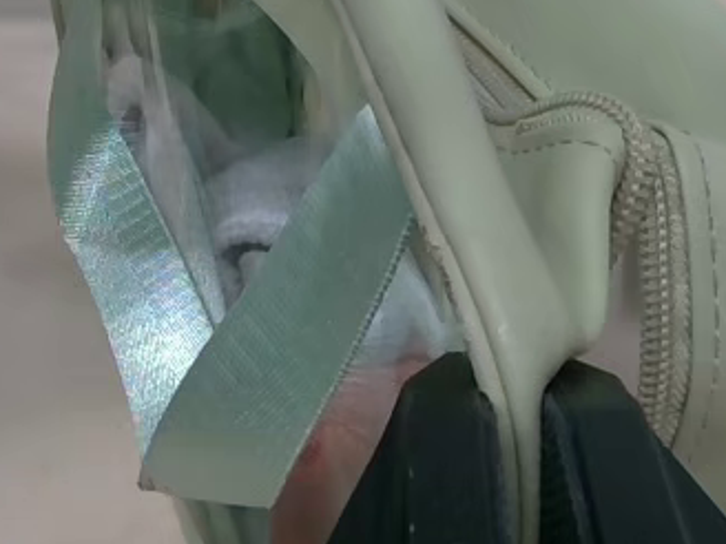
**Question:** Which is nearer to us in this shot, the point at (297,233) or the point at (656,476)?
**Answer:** the point at (656,476)

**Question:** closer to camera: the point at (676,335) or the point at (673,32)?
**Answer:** the point at (676,335)

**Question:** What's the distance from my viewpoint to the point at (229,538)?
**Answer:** 21.5 centimeters

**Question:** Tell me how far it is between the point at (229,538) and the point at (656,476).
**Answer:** 16.4 centimeters

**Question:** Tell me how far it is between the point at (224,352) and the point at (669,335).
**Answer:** 6.1 centimeters

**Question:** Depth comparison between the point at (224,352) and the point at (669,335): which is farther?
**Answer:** the point at (224,352)

